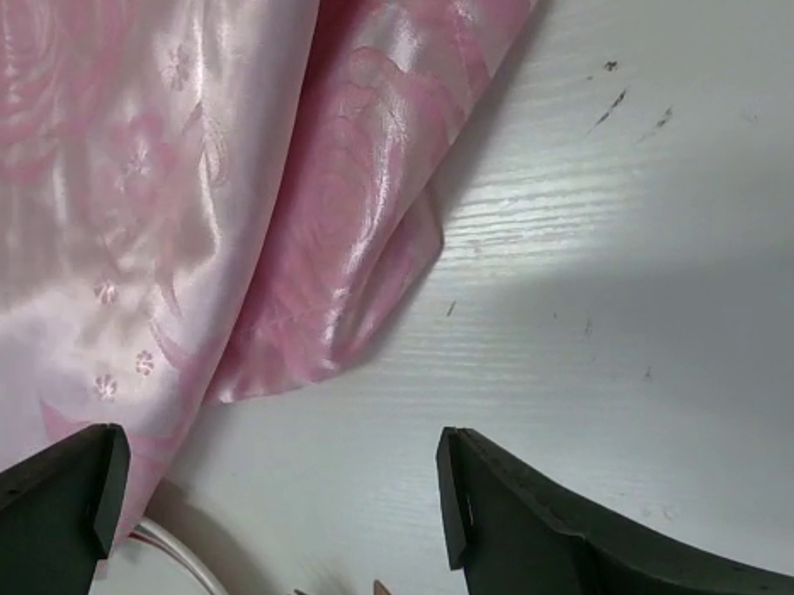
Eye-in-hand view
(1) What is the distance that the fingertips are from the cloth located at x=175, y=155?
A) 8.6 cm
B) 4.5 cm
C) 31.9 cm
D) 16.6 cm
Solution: D) 16.6 cm
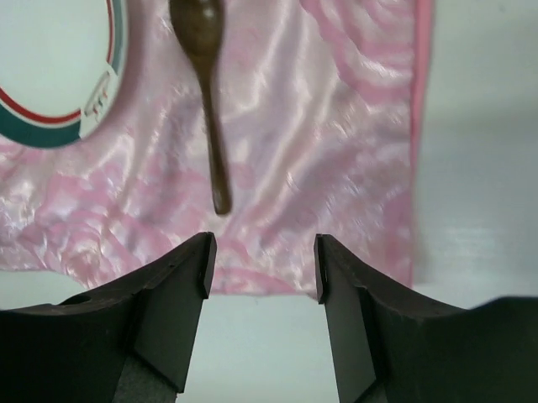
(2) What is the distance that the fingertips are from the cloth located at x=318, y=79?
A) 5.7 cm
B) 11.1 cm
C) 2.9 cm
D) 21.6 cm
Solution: B) 11.1 cm
